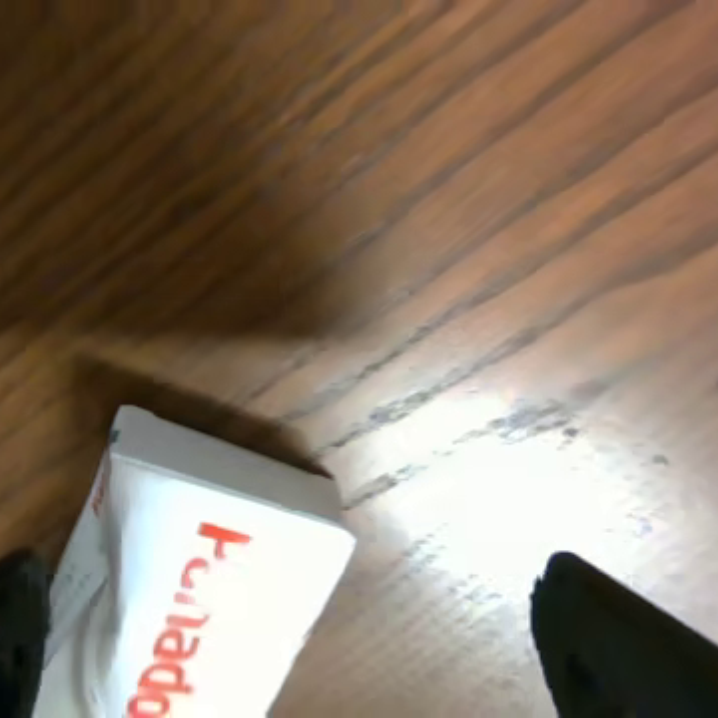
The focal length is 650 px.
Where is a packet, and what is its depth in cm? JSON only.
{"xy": [208, 551], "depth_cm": 12.8}
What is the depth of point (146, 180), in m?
0.13
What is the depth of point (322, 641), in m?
0.16
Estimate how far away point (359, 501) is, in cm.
15.3
